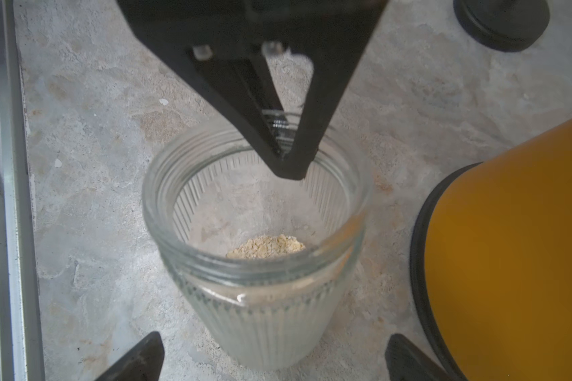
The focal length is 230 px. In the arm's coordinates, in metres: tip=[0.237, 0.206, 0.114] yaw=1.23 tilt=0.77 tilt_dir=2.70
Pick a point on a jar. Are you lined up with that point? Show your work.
Jar: at (215, 199)
Spot straight below the gripper: (263, 314)
Gap right in the image ≈ -0.049 m
Gap up in the image ≈ 0.095 m
Image right, in the arm's axes = (cos(yaw), sin(yaw)) = (cos(1.23), sin(1.23)) = (0.334, 0.942)
Image up, in the arm's axes = (-sin(yaw), cos(yaw)) = (-0.942, 0.334)
Move = gap right × image right + gap up × image up = -0.049 × (0.334, 0.942) + 0.095 × (-0.942, 0.334) = (-0.106, -0.014) m
New position = tip + move = (0.237, 0.206) + (-0.106, -0.014) = (0.131, 0.192) m
Length of the move = √((-0.106)² + (-0.014)²) = 0.107 m
Lined up (within 0.02 m)? 0.107 ≥ 0.02, so no
